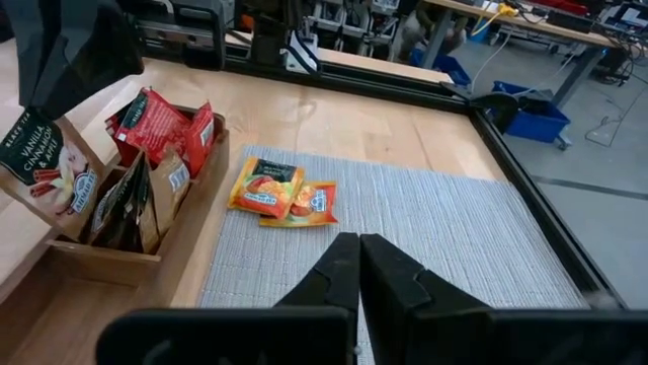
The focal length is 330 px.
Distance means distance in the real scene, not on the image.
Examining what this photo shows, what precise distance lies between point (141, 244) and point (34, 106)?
0.327 feet

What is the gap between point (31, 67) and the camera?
0.604 feet

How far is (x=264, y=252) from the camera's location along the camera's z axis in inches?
11.31

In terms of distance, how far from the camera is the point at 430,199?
38.9 cm

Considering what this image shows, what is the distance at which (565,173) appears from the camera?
86.30 inches

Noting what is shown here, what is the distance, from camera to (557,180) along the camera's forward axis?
2.102 meters

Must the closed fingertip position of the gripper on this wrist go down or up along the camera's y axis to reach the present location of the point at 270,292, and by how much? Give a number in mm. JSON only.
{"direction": "down", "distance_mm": 68}

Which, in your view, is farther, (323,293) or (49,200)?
(49,200)

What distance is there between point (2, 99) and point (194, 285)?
33.3 centimetres

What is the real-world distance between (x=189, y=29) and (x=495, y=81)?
3.210m

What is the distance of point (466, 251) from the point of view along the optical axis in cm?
33.7

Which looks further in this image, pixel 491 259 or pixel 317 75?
pixel 317 75

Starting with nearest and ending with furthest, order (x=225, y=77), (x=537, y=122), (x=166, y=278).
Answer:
(x=166, y=278) → (x=225, y=77) → (x=537, y=122)

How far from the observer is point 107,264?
8.72 inches

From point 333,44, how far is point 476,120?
5.556 ft

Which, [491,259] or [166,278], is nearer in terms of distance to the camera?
[166,278]

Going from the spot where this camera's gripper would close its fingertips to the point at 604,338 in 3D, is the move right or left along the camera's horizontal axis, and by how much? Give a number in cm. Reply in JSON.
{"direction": "right", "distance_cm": 2.0}

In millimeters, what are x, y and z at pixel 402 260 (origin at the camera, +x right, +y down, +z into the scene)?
(19, 19, 80)

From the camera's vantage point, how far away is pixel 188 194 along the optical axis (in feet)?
0.861

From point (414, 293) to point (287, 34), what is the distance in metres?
0.514

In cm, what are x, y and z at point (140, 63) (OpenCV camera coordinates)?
(-13.3, -8.6, 23.2)

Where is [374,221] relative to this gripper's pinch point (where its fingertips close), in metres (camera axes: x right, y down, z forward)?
(0.040, 0.021, 0.234)

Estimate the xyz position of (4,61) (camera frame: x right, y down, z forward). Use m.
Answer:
(-0.414, -0.158, 0.419)

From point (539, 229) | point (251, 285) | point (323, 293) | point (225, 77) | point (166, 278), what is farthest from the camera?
point (225, 77)

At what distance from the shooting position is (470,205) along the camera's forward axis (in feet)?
1.297

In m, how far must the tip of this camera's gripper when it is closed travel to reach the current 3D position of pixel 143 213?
0.173

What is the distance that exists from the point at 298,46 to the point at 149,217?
1.341 feet
